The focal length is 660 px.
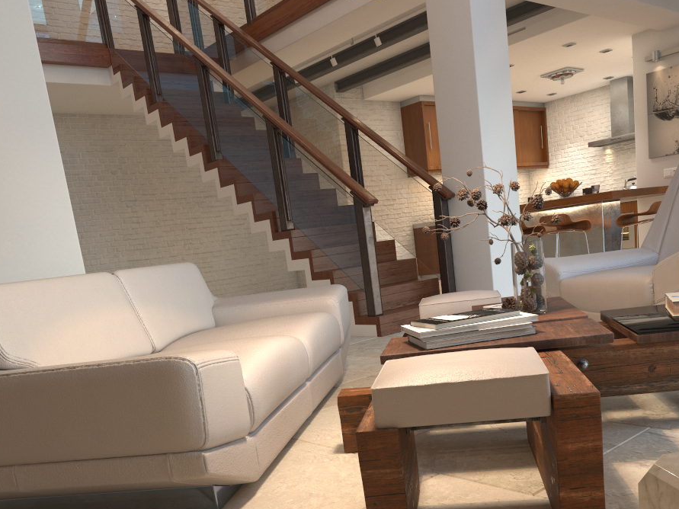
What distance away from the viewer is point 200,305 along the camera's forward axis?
3538mm

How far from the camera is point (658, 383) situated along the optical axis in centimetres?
213

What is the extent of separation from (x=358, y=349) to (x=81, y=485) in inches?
123

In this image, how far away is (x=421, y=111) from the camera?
424 inches

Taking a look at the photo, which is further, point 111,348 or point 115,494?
point 111,348

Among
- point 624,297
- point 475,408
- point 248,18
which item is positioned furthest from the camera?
point 248,18

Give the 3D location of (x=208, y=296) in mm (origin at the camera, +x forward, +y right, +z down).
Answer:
(3689, -719, 233)

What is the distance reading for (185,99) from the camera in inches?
281

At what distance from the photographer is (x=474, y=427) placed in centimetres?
244

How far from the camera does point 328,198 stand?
18.3ft

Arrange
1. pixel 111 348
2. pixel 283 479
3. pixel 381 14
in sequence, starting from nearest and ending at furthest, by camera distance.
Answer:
pixel 283 479 < pixel 111 348 < pixel 381 14

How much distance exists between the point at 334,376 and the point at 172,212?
7.36m

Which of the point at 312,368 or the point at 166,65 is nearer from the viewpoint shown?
the point at 312,368

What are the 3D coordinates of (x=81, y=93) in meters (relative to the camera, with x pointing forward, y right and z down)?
(8.47, -3.04, -1.85)

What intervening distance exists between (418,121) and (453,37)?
5190 mm

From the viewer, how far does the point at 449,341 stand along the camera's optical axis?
6.75 ft

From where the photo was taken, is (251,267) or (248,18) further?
(251,267)

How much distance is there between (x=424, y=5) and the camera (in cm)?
753

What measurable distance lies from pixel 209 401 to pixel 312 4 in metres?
6.18

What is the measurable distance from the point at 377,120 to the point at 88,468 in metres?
9.54

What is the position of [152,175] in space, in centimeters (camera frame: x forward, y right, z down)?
(1002, -267, -109)

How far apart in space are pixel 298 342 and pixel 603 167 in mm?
10755

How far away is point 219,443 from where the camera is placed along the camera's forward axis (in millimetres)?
1750
